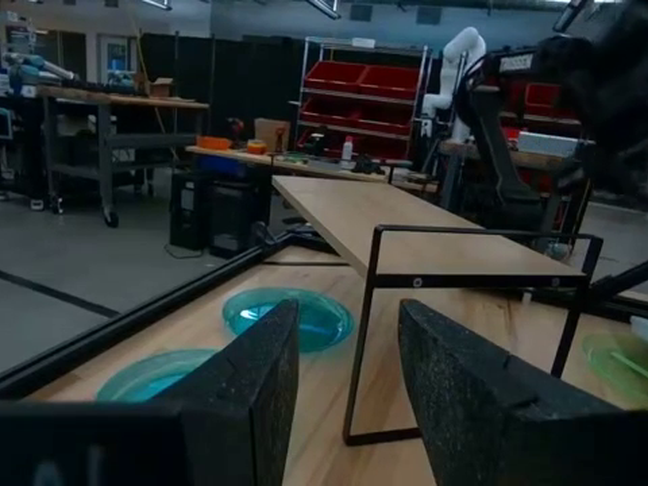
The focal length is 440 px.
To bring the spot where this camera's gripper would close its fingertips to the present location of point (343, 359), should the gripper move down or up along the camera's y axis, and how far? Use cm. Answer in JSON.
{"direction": "down", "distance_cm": 10.7}

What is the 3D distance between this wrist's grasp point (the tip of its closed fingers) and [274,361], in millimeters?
41

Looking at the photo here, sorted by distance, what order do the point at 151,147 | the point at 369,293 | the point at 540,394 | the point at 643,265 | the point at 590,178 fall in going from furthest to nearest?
the point at 151,147 → the point at 643,265 → the point at 590,178 → the point at 369,293 → the point at 540,394

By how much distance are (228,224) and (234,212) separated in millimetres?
101

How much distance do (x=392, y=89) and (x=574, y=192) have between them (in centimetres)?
327.3

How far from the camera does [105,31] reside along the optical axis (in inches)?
170.46

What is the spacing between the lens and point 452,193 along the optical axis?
2539 millimetres

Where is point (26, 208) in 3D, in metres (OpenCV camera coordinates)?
(-2.482, -0.287, 3.575)

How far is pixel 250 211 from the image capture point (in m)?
3.001

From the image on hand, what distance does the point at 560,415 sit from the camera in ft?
0.184

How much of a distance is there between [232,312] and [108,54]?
4687mm

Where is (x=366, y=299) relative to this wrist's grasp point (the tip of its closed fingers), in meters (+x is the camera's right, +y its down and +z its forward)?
(0.023, 0.020, 0.209)

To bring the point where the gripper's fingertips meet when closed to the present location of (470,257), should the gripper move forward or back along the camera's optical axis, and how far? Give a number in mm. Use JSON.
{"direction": "forward", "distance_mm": 254}

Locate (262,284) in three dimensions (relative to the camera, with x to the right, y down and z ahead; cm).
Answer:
(-9.1, 6.1, 64.5)

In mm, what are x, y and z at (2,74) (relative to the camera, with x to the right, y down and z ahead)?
(-2565, -1339, 3416)

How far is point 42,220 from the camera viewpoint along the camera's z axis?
3.330 meters

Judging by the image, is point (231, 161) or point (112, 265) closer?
point (112, 265)

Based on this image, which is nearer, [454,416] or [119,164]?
[454,416]

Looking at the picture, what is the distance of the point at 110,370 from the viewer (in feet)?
1.328

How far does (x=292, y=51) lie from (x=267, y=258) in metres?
3.370

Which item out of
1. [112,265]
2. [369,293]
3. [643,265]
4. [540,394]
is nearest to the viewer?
[540,394]

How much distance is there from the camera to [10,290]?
221.7cm

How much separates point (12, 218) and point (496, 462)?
13.335 feet

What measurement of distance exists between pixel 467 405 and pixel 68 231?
143.23 inches

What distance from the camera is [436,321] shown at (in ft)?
0.298

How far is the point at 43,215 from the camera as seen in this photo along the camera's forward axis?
344.0 cm

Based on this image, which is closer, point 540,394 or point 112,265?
point 540,394
